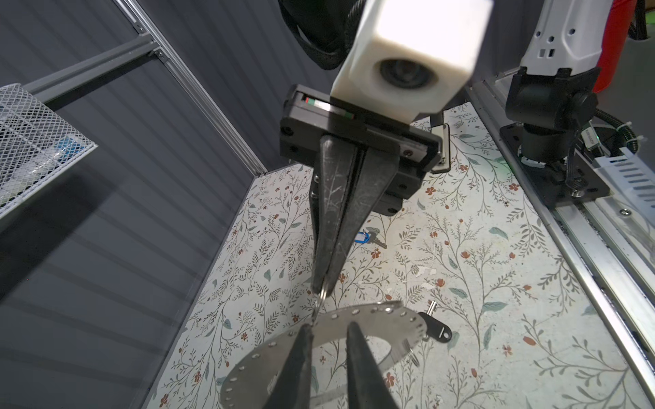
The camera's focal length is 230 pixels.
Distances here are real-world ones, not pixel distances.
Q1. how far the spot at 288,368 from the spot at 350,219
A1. I get 7.1 centimetres.

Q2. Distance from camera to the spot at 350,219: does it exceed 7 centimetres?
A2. Yes

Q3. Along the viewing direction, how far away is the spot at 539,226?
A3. The camera is 33.0 centimetres from the spot at 539,226.

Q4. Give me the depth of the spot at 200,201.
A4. Roughly 67.5 centimetres from the viewpoint.

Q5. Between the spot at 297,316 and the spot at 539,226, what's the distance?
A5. Somewhere around 40.3 centimetres.

